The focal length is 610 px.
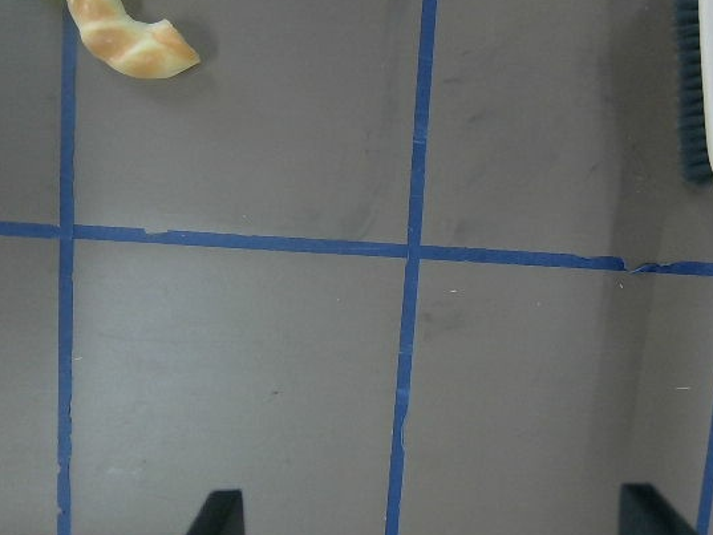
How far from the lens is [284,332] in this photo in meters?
0.45

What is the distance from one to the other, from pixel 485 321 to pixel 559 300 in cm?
5.6

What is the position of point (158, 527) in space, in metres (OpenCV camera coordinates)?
(-0.149, 0.197, 0.470)

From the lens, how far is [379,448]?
1.501 feet

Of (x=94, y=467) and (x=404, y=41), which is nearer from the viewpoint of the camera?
(x=404, y=41)

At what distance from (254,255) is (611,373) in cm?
27.6

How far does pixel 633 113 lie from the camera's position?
16.73 inches

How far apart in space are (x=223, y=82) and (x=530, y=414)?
326mm

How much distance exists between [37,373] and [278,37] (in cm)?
29.7

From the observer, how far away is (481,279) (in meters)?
0.44

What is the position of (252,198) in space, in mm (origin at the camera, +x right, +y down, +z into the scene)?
(-73, -49, 440)

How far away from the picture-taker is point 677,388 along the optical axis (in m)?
0.45

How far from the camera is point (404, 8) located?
422 millimetres

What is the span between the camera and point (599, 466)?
454 mm

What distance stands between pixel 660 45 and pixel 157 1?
13.77 inches

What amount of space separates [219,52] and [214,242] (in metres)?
0.13

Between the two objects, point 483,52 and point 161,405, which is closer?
point 483,52

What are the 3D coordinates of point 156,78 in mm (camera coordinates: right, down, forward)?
(-139, -131, 434)

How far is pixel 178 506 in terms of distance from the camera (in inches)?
18.39

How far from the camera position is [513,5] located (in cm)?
41.9

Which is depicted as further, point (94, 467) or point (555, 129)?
point (94, 467)
